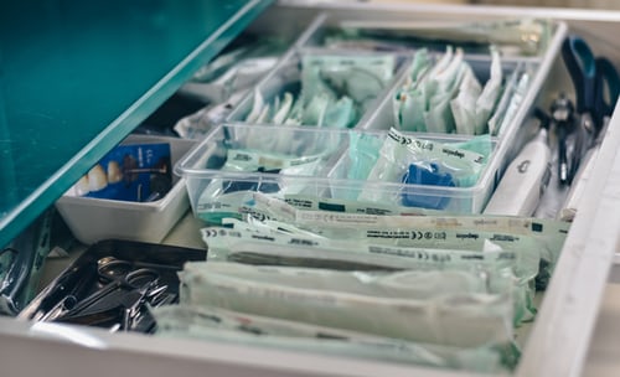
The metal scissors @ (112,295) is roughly 1.9 inches across.
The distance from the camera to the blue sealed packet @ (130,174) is 45.3 inches.
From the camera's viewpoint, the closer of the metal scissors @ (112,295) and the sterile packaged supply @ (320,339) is the sterile packaged supply.
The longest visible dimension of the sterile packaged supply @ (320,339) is 8.0 inches.
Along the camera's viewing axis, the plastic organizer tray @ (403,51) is 53.5 inches out.
